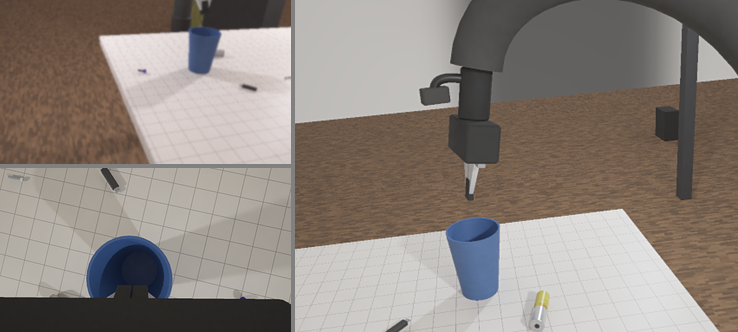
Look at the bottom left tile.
<question>So how far is the bolt located at <16, 178> from the cup located at <128, 268>? [cm]</question>
<answer>22.9</answer>
<question>Need depth of the bolt located at <16, 178> from the camera. [cm]</question>
<answer>31.7</answer>
<question>i need the depth for the spot at pixel <171, 264>
[cm]</question>
<answer>30.3</answer>
